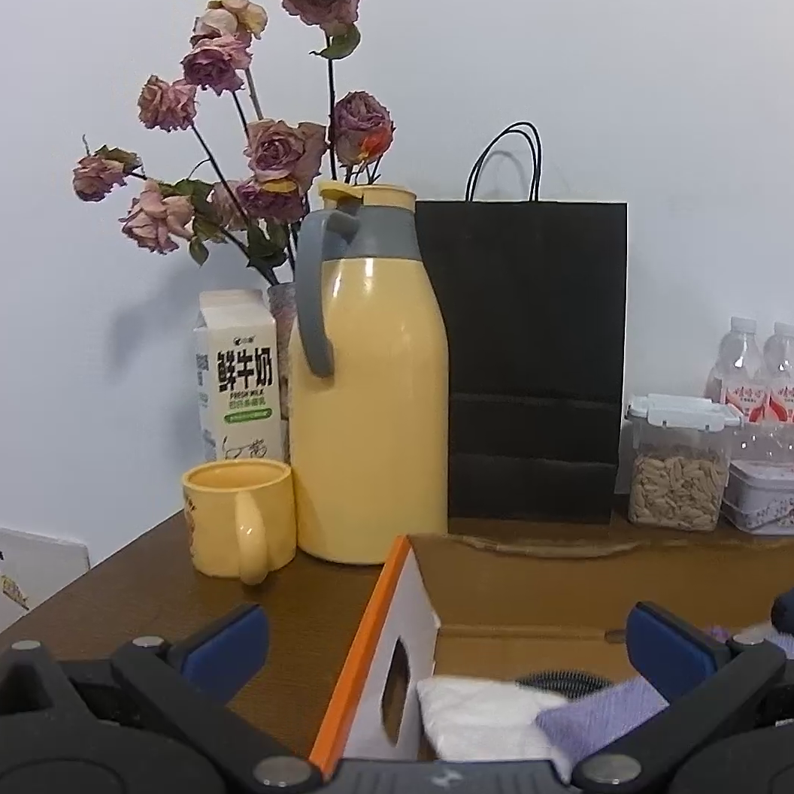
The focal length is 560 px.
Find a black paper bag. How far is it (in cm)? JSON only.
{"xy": [536, 356], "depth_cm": 55.1}
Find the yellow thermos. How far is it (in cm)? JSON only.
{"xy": [368, 394], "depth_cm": 43.4}
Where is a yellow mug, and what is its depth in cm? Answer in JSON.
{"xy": [239, 518], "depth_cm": 38.9}
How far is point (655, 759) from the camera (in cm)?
6.1
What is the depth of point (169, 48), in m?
0.599
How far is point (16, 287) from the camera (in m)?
0.729
